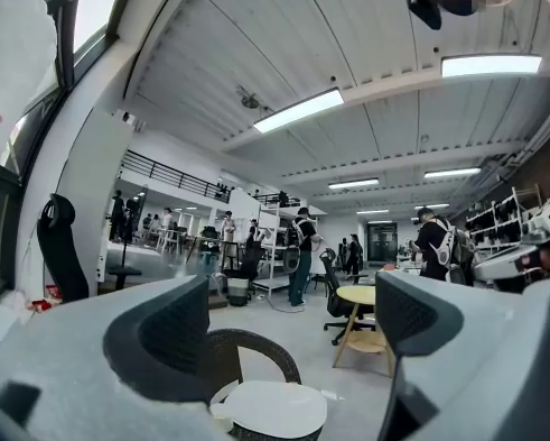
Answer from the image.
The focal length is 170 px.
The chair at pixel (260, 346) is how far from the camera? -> roughly 77 cm
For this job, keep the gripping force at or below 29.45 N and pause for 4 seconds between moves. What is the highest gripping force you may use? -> The highest gripping force you may use is 29.45 N.
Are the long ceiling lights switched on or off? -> Switched on
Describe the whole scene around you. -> You are in a large, bright workshop-like room with a white ribbed ceiling and a pale floor. Several people are standing around, with chairs, a small round wooden table and shelving spread through the space. A railed upper level runs along the left side, and your own gripper's pale and black parts fill the lower edge of the view.
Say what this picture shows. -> It shows a wide-angle view of a busy indoor workspace with people standing among chairs, tables and shelves, seen past your gripper.
